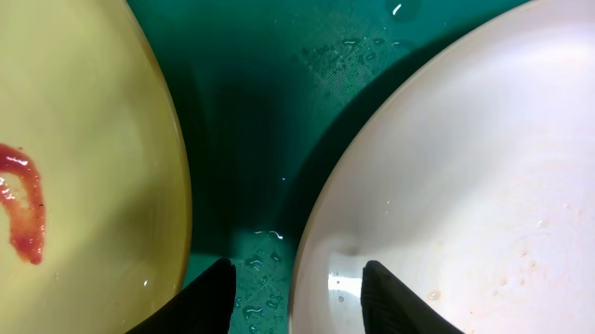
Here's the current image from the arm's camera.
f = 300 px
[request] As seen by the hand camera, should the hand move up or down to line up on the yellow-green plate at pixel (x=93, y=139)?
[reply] up
